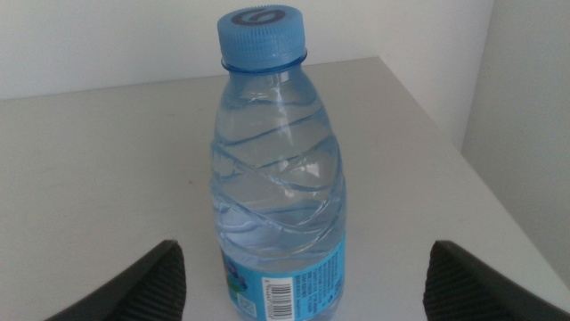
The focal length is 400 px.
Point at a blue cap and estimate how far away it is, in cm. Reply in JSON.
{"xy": [260, 30], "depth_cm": 13.6}
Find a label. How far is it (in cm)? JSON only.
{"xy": [276, 297], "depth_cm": 19.1}
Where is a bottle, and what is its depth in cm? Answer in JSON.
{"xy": [278, 178], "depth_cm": 16.3}
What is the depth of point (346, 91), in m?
0.48
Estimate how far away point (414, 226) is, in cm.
29.2
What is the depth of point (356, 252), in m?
0.27
